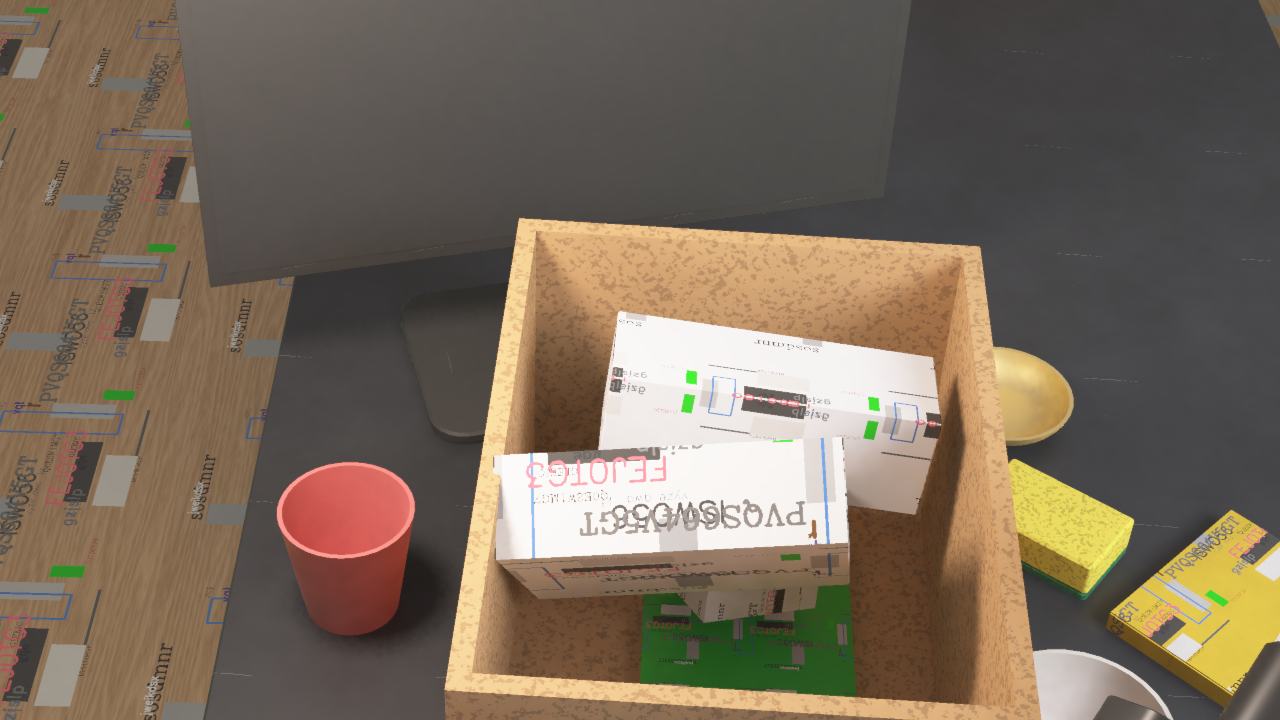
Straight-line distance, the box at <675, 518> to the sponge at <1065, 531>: 0.38 meters.
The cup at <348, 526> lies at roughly 1.37 meters from the camera.
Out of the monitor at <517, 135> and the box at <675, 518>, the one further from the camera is the monitor.
